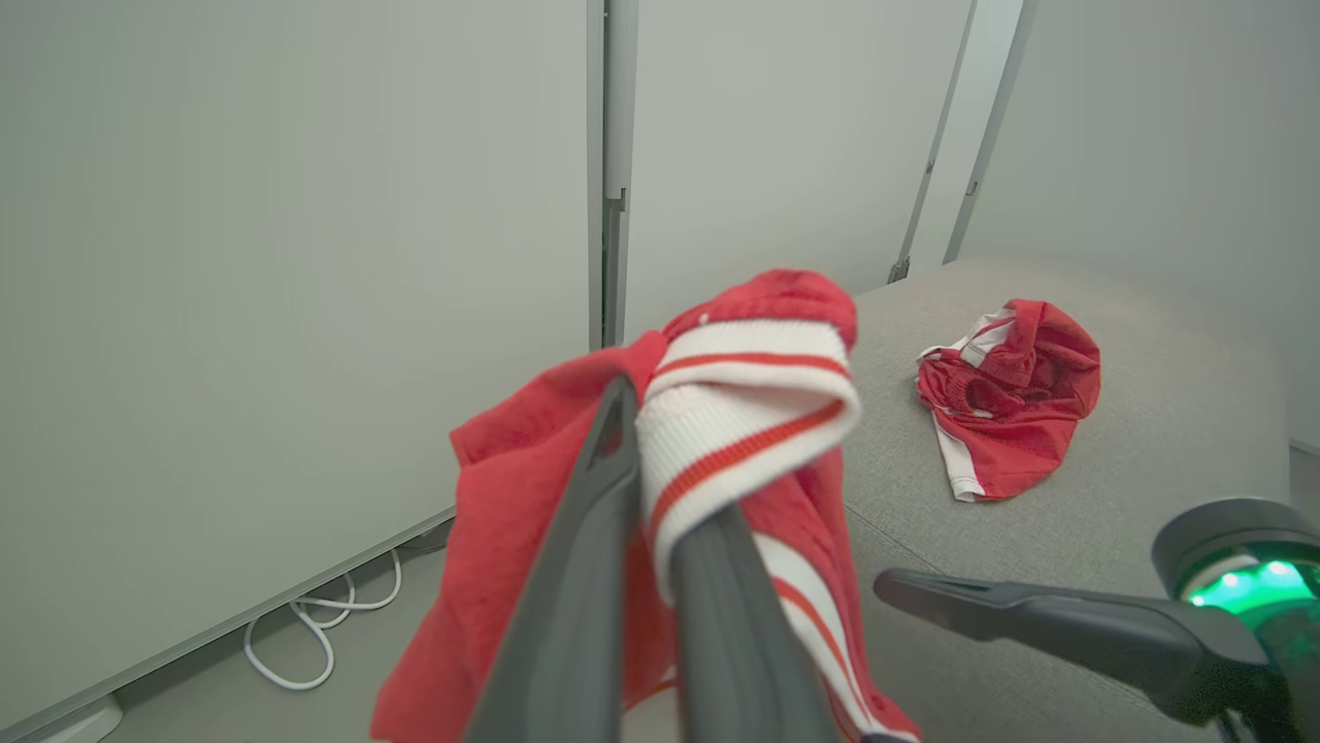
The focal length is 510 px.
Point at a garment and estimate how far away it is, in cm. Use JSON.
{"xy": [1005, 383], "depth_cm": 44.4}
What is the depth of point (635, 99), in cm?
68.0
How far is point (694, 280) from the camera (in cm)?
91.4
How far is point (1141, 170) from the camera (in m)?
1.016
